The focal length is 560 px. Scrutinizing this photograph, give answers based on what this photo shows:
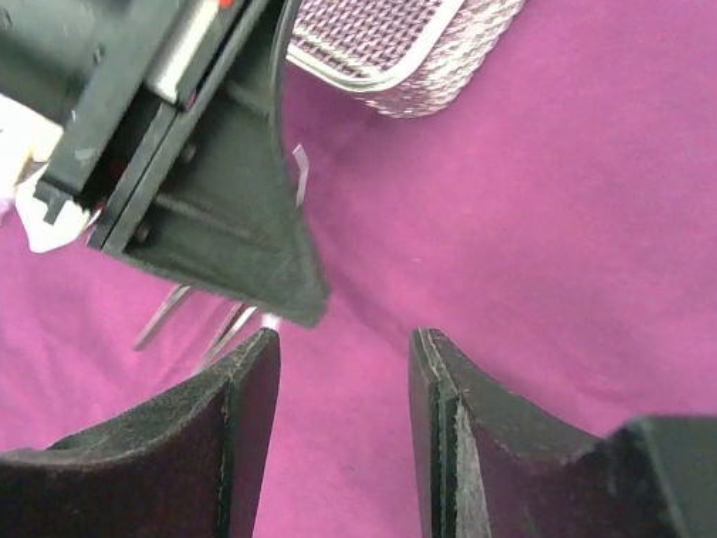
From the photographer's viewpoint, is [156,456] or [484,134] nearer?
[156,456]

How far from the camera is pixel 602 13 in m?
0.25

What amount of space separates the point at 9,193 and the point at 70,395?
0.14 m

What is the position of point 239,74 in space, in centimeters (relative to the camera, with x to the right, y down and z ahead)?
(-3.5, -5.7, 16.5)

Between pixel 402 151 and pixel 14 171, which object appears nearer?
pixel 402 151

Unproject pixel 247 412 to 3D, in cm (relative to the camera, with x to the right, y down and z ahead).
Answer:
(-2.2, 2.9, 11.2)

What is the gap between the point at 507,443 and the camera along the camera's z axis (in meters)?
0.07

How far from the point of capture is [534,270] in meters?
0.25

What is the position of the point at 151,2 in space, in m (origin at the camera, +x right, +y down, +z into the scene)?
(-0.051, -0.065, 0.137)

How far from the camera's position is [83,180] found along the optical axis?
0.15 m

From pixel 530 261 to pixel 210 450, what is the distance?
0.20 meters

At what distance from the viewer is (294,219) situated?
0.19 metres

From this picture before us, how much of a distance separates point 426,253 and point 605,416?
0.11 meters

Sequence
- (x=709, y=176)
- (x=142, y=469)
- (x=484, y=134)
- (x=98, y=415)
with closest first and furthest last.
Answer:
(x=142, y=469) < (x=709, y=176) < (x=484, y=134) < (x=98, y=415)

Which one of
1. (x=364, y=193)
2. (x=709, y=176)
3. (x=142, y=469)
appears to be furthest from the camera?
(x=364, y=193)

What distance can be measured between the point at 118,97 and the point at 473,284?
0.17 m

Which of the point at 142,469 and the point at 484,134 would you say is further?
the point at 484,134

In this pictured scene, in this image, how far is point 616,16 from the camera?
0.25 m

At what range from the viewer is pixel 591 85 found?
251 millimetres

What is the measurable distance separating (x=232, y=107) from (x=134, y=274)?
207mm

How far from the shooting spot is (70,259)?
36.7 cm

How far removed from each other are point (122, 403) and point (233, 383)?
0.27 m

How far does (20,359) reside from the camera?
37.5 centimetres
